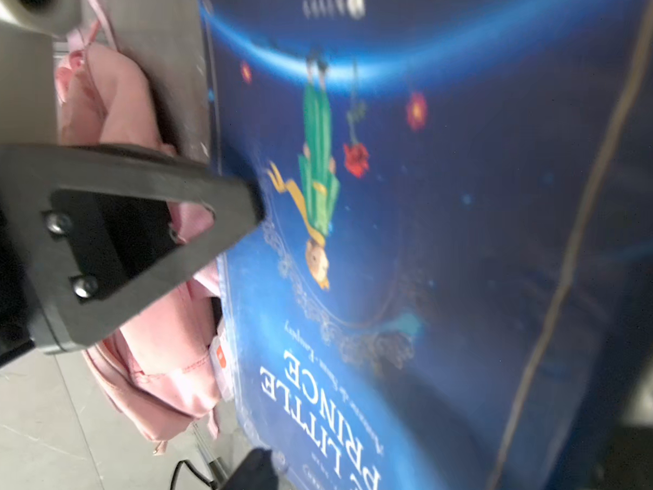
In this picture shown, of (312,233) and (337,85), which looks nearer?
(337,85)

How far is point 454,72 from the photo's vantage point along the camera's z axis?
0.184 ft

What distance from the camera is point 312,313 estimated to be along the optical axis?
0.391 feet

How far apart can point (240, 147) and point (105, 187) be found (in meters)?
0.044

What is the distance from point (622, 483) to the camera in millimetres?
60

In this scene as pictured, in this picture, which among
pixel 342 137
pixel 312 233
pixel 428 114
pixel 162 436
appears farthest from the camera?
pixel 162 436

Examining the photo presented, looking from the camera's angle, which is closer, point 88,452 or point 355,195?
point 355,195

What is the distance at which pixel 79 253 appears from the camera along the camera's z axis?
0.140 metres

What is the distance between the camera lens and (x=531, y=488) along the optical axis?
6.6 cm

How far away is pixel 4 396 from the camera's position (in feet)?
2.371

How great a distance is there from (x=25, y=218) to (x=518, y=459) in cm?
15.7

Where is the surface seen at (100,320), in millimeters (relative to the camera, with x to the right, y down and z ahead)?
(-79, 26, 143)

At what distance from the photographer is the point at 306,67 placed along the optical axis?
0.294ft

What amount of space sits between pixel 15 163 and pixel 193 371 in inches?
7.37

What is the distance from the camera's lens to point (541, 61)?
0.046 meters

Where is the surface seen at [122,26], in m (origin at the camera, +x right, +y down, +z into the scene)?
(-0.168, -0.172, 0.342)

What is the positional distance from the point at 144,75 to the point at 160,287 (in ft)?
0.722

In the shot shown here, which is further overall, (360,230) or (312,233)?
(312,233)

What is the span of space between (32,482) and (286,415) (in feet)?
2.751

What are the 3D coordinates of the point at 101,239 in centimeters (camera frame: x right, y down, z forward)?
(-8.1, -0.1, 14.8)

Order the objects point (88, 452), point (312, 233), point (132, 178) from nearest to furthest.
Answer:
point (312, 233) < point (132, 178) < point (88, 452)

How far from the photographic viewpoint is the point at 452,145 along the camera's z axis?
0.060m

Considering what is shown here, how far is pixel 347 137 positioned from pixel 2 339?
13.9 cm
